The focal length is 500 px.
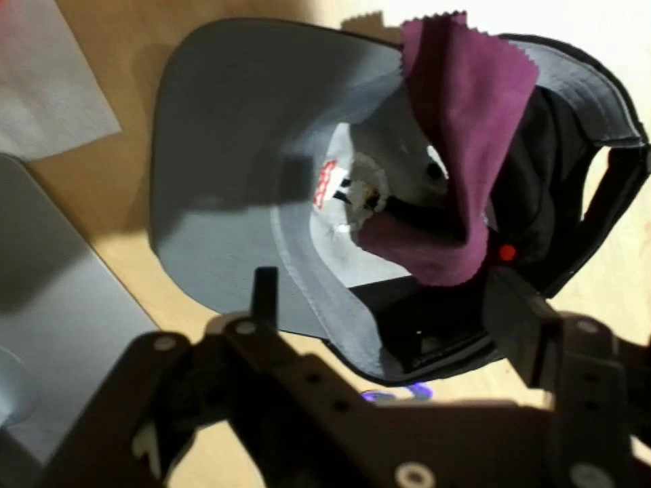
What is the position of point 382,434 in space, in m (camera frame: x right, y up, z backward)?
(0.009, -0.030, -0.078)

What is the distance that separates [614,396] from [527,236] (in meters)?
0.205

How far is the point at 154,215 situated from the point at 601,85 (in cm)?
24.9

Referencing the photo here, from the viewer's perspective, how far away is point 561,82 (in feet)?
0.882

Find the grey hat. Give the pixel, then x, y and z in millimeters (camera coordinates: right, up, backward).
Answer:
[223,150], at (-57, 52, -273)

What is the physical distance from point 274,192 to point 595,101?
176 mm

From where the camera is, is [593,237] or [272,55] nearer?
[272,55]

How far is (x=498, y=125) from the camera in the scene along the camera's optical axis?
20.8 centimetres

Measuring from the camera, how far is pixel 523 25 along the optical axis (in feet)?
0.882

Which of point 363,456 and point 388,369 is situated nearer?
point 363,456

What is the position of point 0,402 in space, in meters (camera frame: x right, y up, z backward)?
(-0.234, -0.114, -0.344)

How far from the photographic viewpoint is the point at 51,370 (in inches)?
13.46

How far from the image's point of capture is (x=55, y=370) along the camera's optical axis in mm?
342

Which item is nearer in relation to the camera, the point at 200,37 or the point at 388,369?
the point at 200,37

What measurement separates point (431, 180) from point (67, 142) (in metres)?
0.211

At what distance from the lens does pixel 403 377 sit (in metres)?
0.294

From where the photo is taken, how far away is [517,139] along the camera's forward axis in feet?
0.902

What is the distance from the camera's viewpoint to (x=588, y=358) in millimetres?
106
